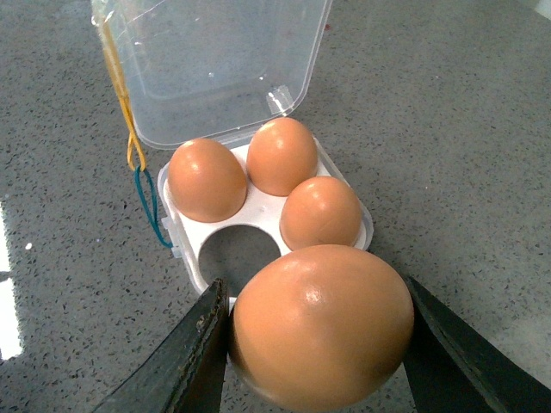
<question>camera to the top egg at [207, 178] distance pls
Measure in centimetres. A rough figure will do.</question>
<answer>approximately 17 cm</answer>
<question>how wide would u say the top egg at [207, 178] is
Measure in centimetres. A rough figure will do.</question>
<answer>approximately 4 cm</answer>
